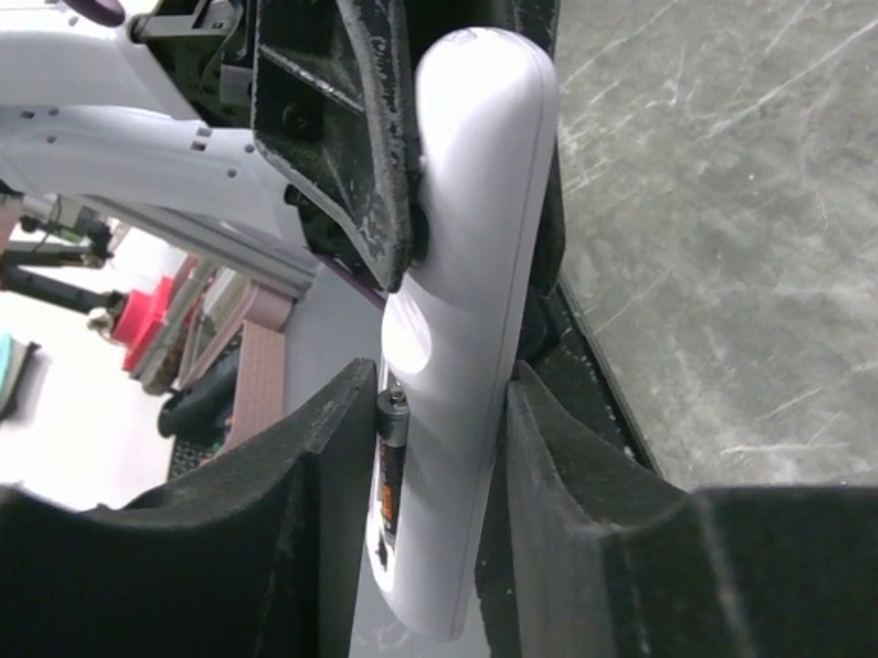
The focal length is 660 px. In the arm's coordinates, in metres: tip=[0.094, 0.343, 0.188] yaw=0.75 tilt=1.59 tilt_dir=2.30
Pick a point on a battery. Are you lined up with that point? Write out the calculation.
Battery: at (392, 402)
Where the gripper would land if lowered vertically: (439, 372)
Error right in the image ≈ -0.008 m
Error up in the image ≈ -0.007 m
Image right, in the arm's axes = (cos(yaw), sin(yaw)) = (cos(0.75), sin(0.75)) = (0.732, 0.682)
Image up, in the arm's axes = (-sin(yaw), cos(yaw)) = (-0.682, 0.732)
Move = error right × image right + error up × image up = -0.008 × (0.732, 0.682) + (-0.007) × (-0.682, 0.732) = (-0.001, -0.011) m
Target = tip + move = (0.094, 0.343) + (-0.001, -0.011) = (0.093, 0.332) m
Length of the move = √((-0.001)² + (-0.011)²) = 0.011 m
Lined up (within 0.02 m)? 0.011 < 0.02, so yes
